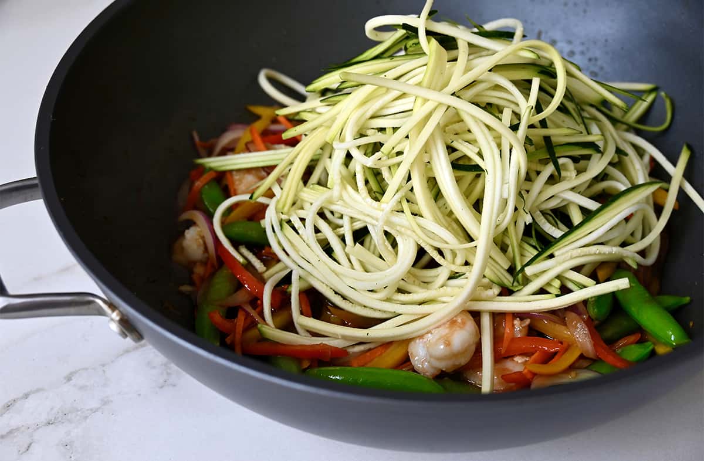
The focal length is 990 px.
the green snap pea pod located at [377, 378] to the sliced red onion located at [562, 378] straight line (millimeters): 90
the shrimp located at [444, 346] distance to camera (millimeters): 470
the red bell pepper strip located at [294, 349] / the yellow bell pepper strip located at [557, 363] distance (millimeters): 129
